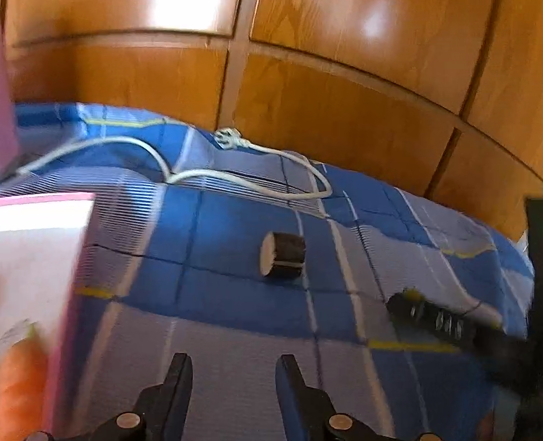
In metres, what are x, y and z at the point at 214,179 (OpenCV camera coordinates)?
(-0.055, -0.041, 0.301)

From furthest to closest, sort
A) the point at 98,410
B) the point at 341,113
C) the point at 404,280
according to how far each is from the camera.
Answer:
the point at 341,113 → the point at 404,280 → the point at 98,410

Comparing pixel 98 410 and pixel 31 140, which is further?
pixel 31 140

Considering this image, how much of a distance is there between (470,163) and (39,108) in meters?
0.74

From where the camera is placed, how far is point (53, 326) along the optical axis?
13.7 centimetres

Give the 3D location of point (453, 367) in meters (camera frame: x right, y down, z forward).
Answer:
(0.160, 0.113, 0.206)

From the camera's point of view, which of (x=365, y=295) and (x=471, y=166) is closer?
(x=365, y=295)

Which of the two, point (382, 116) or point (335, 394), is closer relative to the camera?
point (335, 394)

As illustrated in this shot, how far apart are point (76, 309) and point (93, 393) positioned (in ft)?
0.17

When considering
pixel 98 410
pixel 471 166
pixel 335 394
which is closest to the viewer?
pixel 98 410

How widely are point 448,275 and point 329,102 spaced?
0.29m

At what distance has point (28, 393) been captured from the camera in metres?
0.08

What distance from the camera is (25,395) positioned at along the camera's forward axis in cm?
7.9

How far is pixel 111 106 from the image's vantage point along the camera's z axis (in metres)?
0.38

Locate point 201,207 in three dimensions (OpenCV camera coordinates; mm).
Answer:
(-61, -12, 267)

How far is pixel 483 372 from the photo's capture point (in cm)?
20.7

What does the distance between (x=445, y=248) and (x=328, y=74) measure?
0.957 ft

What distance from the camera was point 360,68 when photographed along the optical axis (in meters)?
0.41

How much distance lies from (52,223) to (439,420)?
32.8cm

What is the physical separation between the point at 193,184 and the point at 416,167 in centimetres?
40.4

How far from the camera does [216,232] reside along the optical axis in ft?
0.84

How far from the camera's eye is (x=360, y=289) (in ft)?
0.84

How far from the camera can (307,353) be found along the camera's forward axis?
0.600ft
